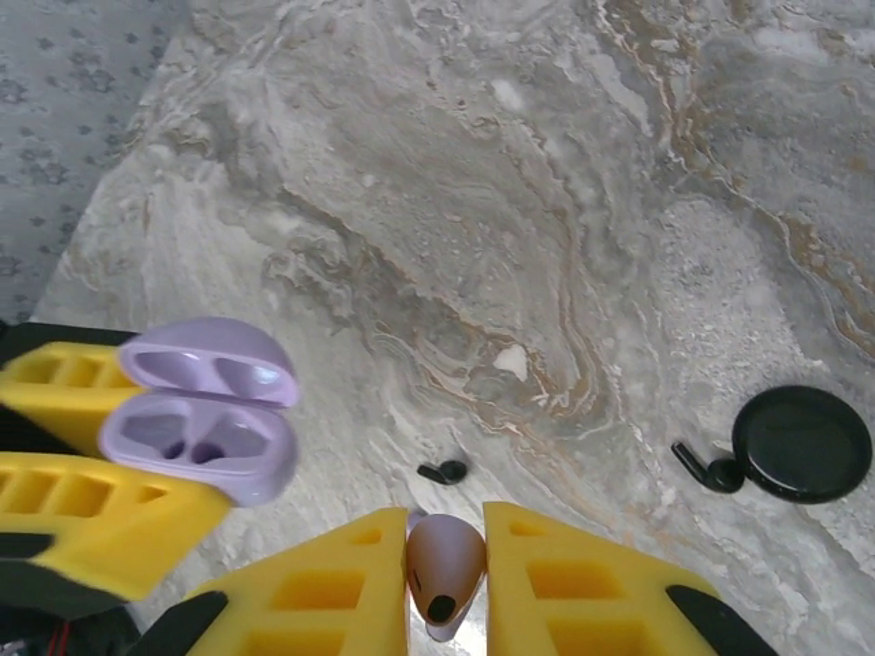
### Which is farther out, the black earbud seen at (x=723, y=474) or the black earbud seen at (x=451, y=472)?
The black earbud seen at (x=451, y=472)

